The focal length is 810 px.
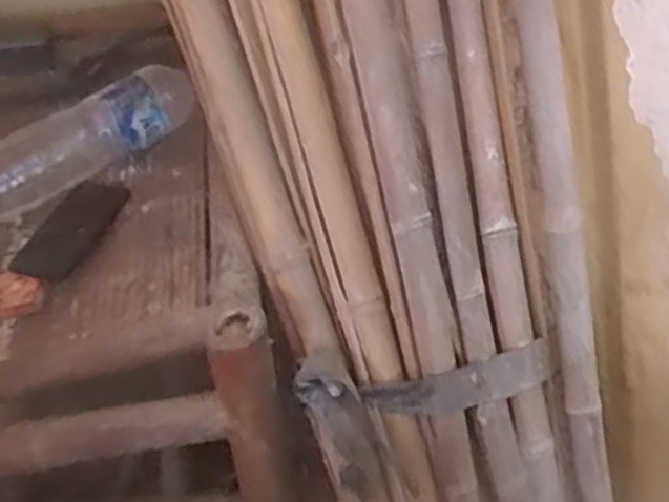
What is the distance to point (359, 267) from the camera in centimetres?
79.5

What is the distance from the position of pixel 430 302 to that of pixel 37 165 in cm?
52.1

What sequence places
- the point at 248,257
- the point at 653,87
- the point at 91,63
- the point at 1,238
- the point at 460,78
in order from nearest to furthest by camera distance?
the point at 653,87 → the point at 460,78 → the point at 248,257 → the point at 1,238 → the point at 91,63

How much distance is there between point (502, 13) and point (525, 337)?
32.3 cm

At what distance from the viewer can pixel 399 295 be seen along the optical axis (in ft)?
2.578

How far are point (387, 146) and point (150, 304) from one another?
0.322 m

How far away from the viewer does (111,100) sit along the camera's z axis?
1023 mm

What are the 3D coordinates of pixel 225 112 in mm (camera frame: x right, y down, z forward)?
(-114, -145, 863)

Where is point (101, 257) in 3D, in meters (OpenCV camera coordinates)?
(-0.266, 0.008, 0.941)

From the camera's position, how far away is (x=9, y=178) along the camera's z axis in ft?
3.257

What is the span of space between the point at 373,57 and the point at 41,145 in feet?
1.527

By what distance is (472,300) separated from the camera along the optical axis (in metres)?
0.794

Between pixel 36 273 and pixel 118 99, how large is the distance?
0.244 m

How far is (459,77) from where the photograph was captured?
2.566 ft

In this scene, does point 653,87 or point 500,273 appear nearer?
point 653,87

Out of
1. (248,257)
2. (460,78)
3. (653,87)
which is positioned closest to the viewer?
(653,87)

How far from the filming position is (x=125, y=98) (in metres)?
1.022

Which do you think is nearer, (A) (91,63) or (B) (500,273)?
(B) (500,273)

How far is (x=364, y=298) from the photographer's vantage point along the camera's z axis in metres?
0.800

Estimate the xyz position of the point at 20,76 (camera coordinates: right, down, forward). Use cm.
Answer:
(-45.0, -25.1, 119.6)

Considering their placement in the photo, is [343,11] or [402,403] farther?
[402,403]

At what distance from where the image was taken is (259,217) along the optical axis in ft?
2.761

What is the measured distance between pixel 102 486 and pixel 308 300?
0.441m
